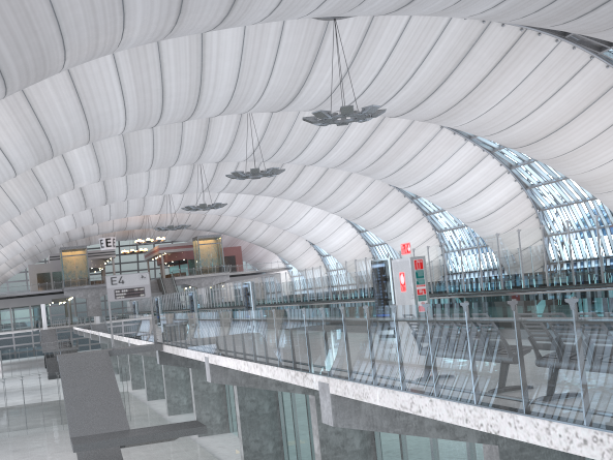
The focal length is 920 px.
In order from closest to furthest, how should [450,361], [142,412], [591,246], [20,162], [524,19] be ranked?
[450,361] < [591,246] < [524,19] < [20,162] < [142,412]

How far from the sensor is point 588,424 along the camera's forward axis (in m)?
7.38

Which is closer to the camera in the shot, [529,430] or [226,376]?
[529,430]

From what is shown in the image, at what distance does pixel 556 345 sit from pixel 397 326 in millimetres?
3497

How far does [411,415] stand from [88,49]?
2096 centimetres

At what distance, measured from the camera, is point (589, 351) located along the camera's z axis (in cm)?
731

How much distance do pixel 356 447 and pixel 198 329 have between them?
17.3 feet

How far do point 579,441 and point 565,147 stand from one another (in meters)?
50.5

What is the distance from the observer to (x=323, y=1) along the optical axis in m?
34.1

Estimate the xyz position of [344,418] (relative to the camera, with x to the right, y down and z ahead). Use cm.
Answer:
(59, 289, 1396)

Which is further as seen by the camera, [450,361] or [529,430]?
[450,361]

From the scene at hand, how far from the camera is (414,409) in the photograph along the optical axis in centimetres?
1085

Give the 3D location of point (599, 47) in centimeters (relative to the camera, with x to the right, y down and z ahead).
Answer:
(1544, -962, 4915)

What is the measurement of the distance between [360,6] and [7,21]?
1427cm

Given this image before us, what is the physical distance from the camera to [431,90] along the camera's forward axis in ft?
170

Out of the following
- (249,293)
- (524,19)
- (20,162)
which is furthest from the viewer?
(20,162)

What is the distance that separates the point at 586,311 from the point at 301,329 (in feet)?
26.8

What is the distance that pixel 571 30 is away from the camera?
134 feet

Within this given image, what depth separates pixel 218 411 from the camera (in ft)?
142

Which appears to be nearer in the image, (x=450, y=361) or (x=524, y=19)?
(x=450, y=361)

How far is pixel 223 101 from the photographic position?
49.8 m

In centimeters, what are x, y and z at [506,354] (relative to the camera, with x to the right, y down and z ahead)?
(188, 117, 860)

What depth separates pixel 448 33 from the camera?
47520 mm
